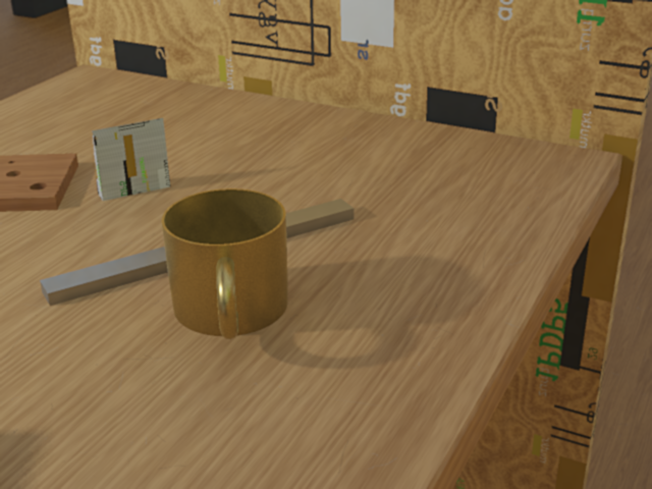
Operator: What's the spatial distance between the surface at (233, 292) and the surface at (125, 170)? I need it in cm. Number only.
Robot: 25
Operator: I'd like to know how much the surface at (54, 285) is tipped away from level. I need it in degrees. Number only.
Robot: 1
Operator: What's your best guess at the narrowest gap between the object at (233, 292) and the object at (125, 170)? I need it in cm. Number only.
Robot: 14
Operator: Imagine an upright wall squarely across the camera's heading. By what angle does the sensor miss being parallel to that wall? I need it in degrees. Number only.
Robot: 29
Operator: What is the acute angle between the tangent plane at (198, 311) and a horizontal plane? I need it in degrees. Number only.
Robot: 88
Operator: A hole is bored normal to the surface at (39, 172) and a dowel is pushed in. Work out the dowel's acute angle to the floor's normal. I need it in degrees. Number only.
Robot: 0
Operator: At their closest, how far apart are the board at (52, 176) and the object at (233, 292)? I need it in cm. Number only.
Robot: 16
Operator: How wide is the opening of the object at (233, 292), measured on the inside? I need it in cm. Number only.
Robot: 7
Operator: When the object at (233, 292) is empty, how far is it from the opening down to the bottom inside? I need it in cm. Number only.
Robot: 6
